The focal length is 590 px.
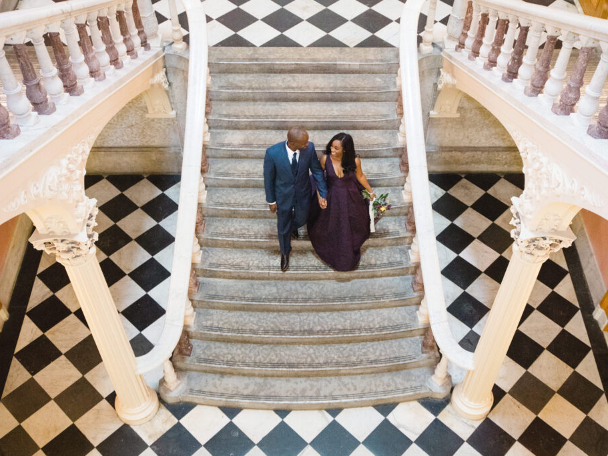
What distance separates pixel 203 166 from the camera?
5.73 m

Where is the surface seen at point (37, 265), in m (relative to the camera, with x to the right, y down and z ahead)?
(-3.00, 0.42, 6.76)

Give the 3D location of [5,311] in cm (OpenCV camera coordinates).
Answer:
(-310, 87, 625)

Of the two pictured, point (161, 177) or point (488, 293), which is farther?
point (161, 177)

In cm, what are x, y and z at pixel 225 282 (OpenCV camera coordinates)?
(-75, 53, 574)

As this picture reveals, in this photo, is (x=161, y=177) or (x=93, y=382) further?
(x=161, y=177)

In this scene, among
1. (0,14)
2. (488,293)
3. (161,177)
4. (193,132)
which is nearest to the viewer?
(0,14)

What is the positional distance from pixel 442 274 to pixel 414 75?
2.27m

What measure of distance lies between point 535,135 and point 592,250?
11.3 ft

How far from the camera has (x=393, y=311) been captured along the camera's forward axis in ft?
18.7

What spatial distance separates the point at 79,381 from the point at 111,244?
171cm

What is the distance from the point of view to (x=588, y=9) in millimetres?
6507

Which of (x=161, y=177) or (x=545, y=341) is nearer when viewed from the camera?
(x=545, y=341)

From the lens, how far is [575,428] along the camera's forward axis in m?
5.43

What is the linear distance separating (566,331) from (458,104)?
2727 millimetres

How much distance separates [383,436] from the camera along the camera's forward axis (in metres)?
5.38

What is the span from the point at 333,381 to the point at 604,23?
150 inches

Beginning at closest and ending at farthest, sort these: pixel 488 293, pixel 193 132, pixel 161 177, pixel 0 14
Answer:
pixel 0 14 → pixel 193 132 → pixel 488 293 → pixel 161 177

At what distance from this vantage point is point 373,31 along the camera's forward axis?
682 cm

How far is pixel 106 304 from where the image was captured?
452cm

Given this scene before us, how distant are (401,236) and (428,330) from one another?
3.05 ft

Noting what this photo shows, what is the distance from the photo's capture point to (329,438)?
537 cm

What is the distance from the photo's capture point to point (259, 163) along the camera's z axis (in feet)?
19.7
